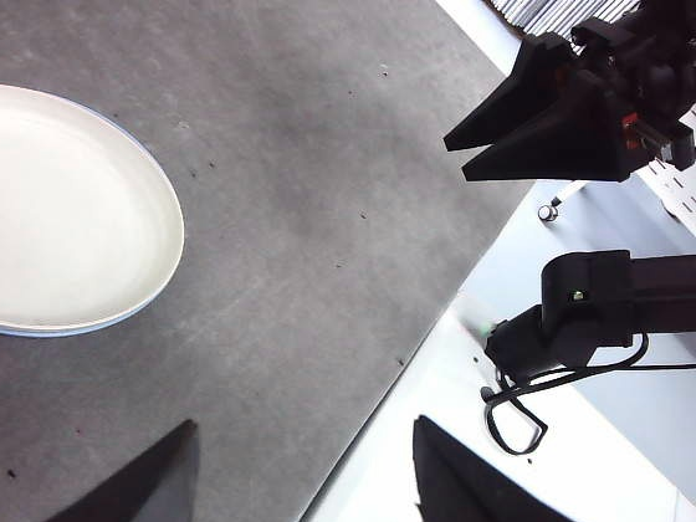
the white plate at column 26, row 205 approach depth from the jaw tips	11.5 inches.
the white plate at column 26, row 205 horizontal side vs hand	Left.
